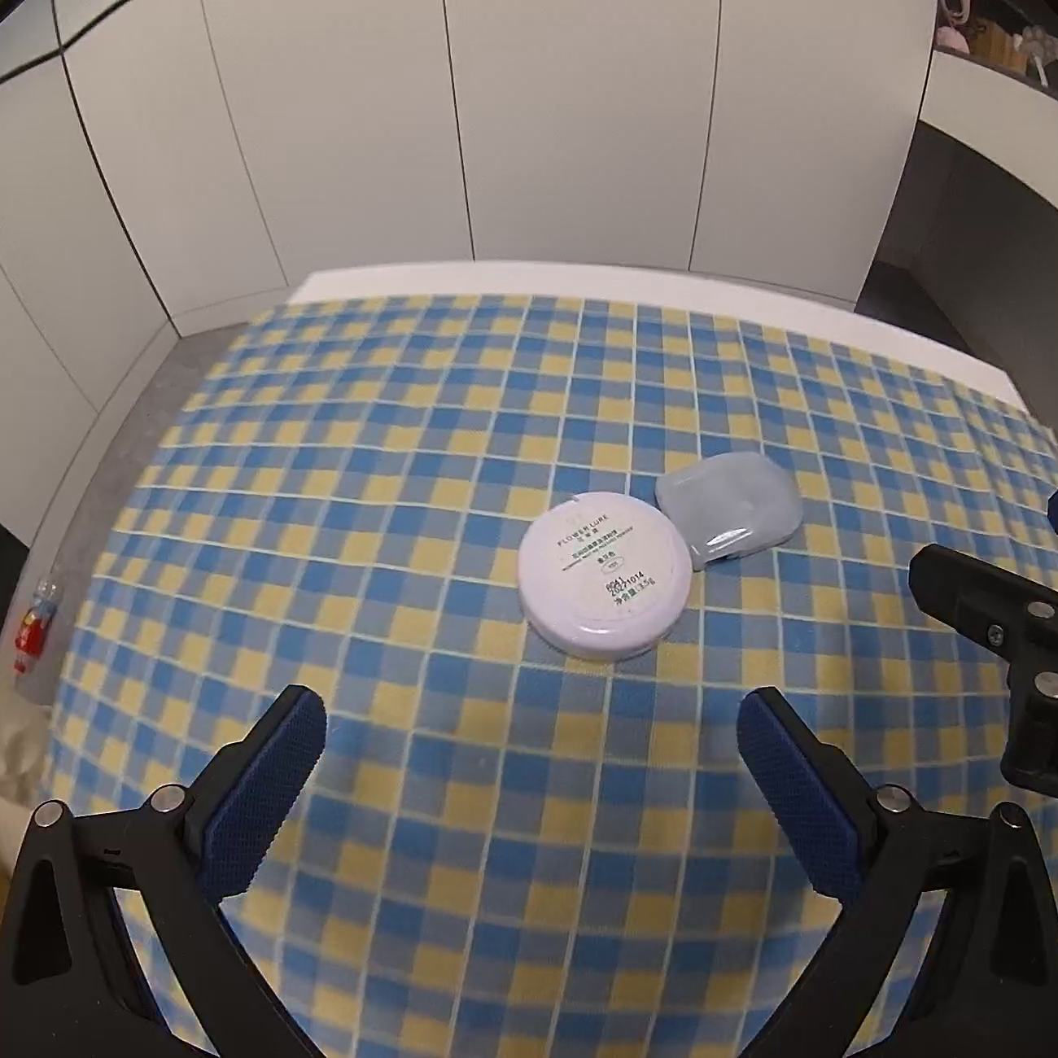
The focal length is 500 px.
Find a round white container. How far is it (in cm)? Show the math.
Location: (604, 567)
Edge pixels: (517, 572), (690, 579)
Size in pixels = √((690 − 517)² + (579 − 572)²) = 173 px
Real size ≈ 5.4 cm
Depth = focal length × real size / size in pixels = 500 × 5.4 / 173 = 15.6 cm
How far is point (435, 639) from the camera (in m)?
0.160
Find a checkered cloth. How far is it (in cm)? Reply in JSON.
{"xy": [526, 850], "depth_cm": 12.6}
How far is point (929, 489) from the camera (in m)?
0.183
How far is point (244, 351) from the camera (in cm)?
25.2
